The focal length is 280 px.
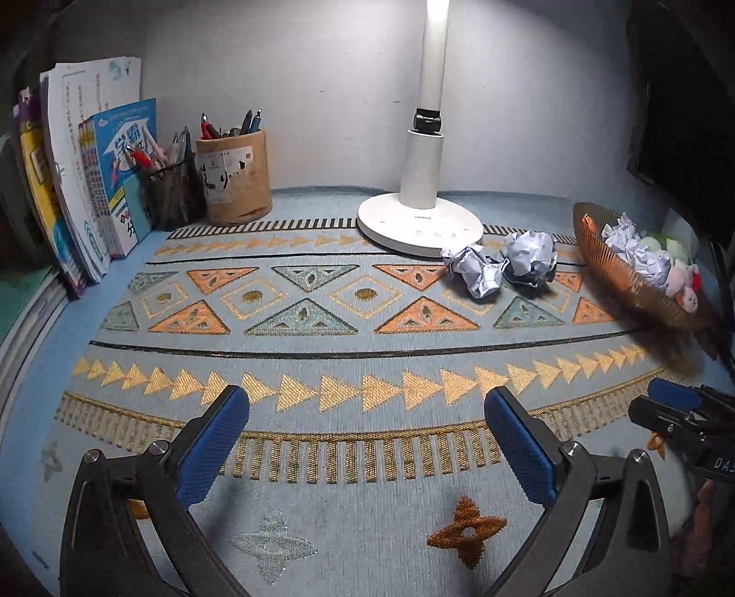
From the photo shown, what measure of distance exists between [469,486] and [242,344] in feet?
0.595

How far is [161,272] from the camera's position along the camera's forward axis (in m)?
0.265

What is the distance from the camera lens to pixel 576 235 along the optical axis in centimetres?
27.9

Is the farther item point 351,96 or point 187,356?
point 351,96

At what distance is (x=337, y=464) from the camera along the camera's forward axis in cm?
13.9

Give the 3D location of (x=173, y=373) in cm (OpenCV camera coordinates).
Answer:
(-14.2, 4.9, 17.2)

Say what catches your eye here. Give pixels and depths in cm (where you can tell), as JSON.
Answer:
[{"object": "white desk lamp", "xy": [421, 225], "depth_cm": 31.4}, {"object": "bamboo pen holder", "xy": [234, 179], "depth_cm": 29.8}, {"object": "woven golden basket", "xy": [611, 271]}, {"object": "dark screen", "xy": [680, 92]}, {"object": "black mesh pen cup", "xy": [172, 193]}]

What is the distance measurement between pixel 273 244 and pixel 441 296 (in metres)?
0.193

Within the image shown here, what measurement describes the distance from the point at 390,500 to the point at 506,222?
410 mm

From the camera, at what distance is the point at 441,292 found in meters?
0.252

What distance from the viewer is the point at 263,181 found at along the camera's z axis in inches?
13.09

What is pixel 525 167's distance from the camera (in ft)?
1.256

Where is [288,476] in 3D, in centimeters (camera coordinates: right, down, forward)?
(-4.1, 9.3, 13.1)

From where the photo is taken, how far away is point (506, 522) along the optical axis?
0.108m

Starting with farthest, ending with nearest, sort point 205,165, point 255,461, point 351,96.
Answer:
point 351,96
point 205,165
point 255,461

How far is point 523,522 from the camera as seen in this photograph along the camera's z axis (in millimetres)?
106

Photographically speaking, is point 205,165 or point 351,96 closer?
point 205,165

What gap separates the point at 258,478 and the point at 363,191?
0.400m
